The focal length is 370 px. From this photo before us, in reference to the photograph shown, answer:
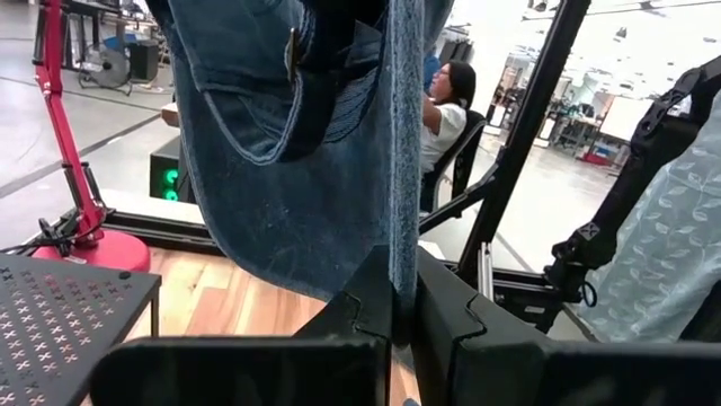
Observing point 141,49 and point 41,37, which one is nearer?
point 41,37

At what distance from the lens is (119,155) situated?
9.442 feet

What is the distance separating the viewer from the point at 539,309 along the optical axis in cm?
78.5

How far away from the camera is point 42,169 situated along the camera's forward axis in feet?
7.854

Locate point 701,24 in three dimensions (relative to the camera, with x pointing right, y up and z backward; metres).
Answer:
(3.790, 2.034, -4.056)

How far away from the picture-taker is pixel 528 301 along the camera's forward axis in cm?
77.7

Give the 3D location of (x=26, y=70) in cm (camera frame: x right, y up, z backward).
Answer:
(-370.4, 149.3, -398.3)

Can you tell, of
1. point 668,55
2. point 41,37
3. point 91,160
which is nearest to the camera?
point 41,37

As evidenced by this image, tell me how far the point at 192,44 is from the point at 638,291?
2.765m

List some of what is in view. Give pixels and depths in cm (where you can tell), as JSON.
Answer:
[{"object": "person", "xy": [444, 107]}, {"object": "hat", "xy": [393, 276], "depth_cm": 8.3}]

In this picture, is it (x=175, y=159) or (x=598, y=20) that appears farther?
(x=598, y=20)

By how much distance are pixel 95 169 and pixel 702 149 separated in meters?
3.758

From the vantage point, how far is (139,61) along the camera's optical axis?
468.4 cm

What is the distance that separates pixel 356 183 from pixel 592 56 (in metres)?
5.703

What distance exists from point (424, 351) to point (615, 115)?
5.828 metres

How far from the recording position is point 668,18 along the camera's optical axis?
4172 millimetres

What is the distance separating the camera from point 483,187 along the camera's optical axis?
26.05 inches

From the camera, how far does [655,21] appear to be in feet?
13.908
